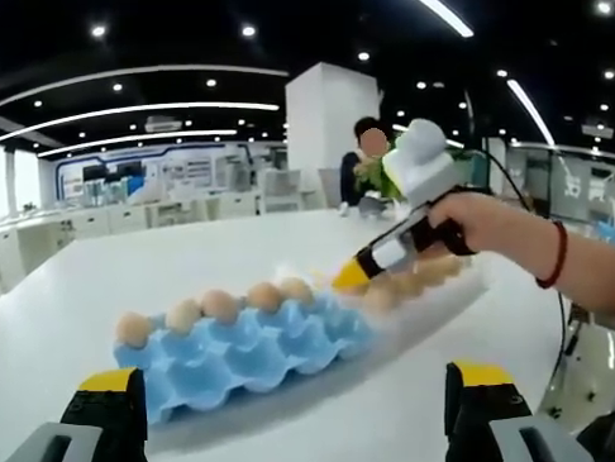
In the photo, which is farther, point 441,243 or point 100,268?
point 100,268

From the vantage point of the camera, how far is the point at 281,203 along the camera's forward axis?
3.222 metres

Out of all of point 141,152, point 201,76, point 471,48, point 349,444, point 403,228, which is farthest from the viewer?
point 141,152

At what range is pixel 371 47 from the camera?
312.8 centimetres

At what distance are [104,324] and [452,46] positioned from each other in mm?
4354

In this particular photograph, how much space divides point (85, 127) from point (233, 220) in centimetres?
663.3

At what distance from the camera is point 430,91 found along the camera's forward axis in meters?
4.342

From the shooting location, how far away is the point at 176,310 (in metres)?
0.235

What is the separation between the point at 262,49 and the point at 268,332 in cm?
408.2

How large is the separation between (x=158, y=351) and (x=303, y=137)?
412.9cm

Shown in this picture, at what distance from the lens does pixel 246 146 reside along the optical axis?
630.3 centimetres

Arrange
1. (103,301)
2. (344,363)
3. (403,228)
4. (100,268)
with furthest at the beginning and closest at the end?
(100,268) > (103,301) > (403,228) > (344,363)

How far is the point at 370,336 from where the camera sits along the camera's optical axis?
23.0 centimetres

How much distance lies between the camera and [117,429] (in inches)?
2.13

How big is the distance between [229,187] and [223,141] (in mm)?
3368

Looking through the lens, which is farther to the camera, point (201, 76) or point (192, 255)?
point (201, 76)

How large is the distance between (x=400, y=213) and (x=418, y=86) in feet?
14.845

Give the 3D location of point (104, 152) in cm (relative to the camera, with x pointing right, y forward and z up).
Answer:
(-511.0, 518.9, 208.8)

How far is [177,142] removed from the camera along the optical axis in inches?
235.27

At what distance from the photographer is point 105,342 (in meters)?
0.241

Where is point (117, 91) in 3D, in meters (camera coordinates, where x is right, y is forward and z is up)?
(-3.434, 3.526, 2.639)

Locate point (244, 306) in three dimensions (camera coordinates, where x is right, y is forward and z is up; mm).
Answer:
(-68, 280, -83)

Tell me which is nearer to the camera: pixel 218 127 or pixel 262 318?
pixel 262 318
